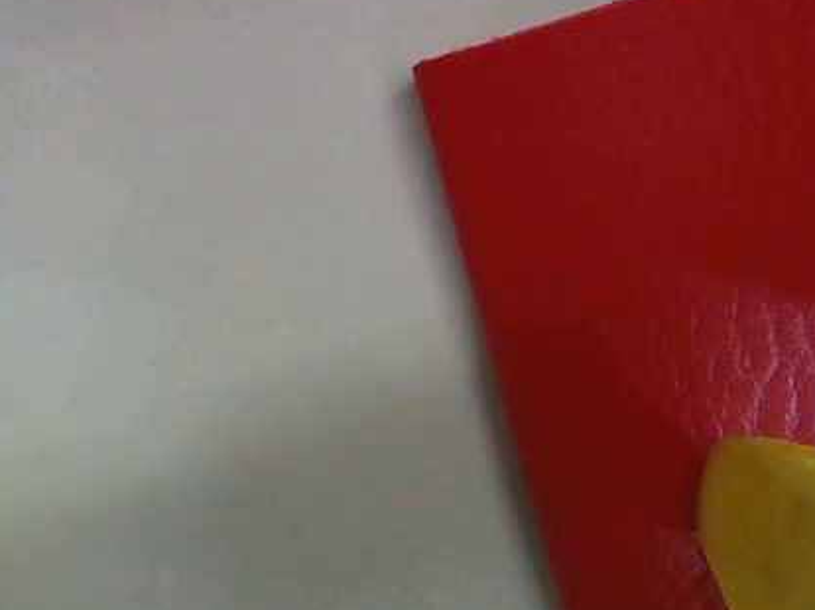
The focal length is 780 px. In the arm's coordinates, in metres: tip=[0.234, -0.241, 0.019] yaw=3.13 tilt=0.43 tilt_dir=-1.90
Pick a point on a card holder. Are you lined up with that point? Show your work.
Card holder: pixel (693, 233)
Spot straight below the gripper: (306, 466)
Error right in the picture ≈ 0.047 m
Error up in the picture ≈ 0.030 m
Picture right, in the arm's axes = (cos(yaw), sin(yaw)) = (cos(3.13), sin(3.13)) = (-1.000, 0.012)
Picture up, in the arm's axes = (-sin(yaw), cos(yaw)) = (-0.012, -1.000)
Move = error right × picture right + error up × picture up = 0.047 × (-1.000, 0.012) + 0.030 × (-0.012, -1.000) = (-0.047, -0.029) m
Target = tip + move = (0.234, -0.241) + (-0.047, -0.029) = (0.187, -0.270) m
Length of the move = √((-0.047)² + (-0.029)²) = 0.055 m
Lined up (within 0.02 m)? 0.055 ≥ 0.02, so no
